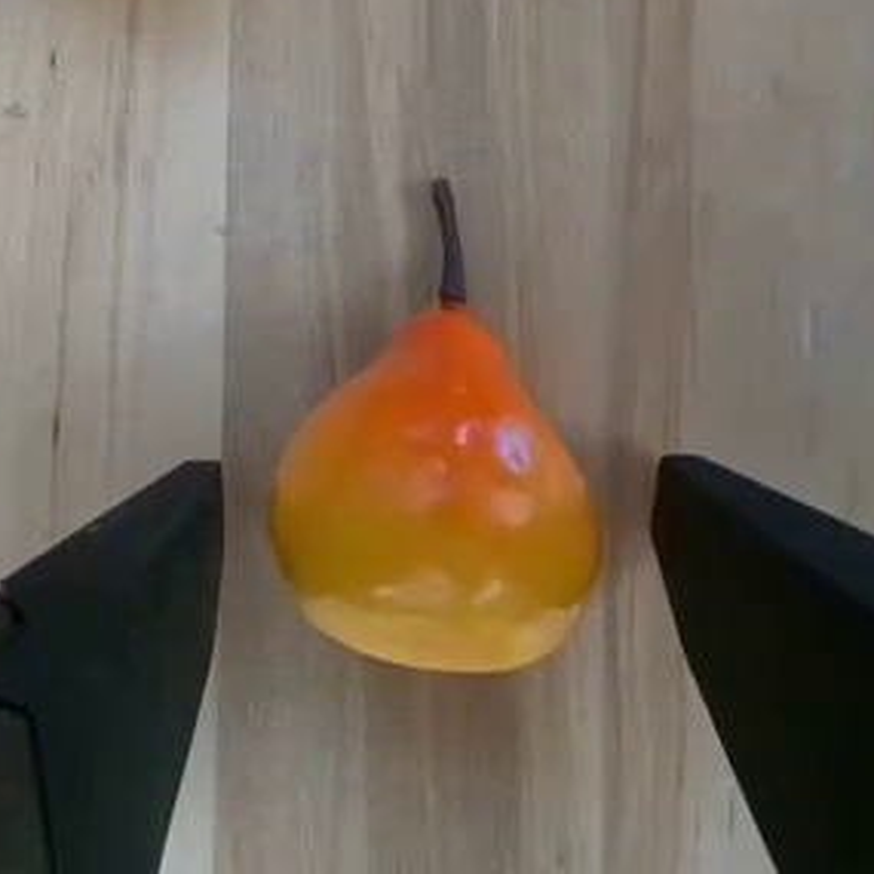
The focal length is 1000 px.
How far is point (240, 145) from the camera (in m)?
0.116
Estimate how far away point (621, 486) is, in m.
0.112
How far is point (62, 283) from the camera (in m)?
0.117
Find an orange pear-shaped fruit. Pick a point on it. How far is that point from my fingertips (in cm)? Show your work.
Where the fingertips would meet: pixel (460, 489), depth ≈ 10.9 cm
Orange pear-shaped fruit: pixel (437, 507), depth ≈ 8.9 cm
Ahead = object depth - fingertip depth = 8.9 - 10.9 = -2.0 cm
Right of the fingertips ≈ -0.4 cm
Down from the fingertips ≈ -0.2 cm
Total distance = √(ahead² + right² + down²) = √((-2.0)² + (-0.4)² + (-0.2)²) = 2.0 cm
